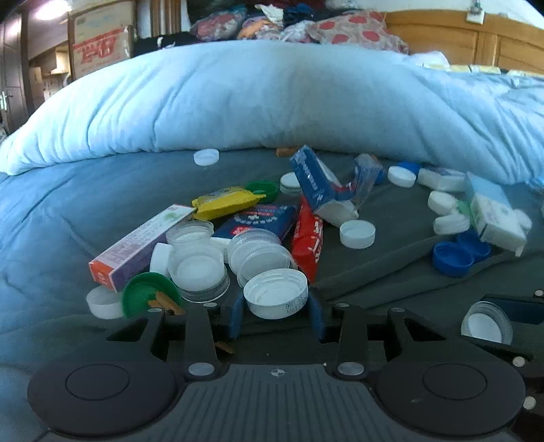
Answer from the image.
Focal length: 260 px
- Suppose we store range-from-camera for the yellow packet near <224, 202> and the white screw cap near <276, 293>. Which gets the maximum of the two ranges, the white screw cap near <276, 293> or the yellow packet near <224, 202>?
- the yellow packet
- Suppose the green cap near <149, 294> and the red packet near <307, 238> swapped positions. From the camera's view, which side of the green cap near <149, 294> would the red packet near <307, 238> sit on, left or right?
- left
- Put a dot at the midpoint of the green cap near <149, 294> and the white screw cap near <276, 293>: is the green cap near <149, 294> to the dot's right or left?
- left
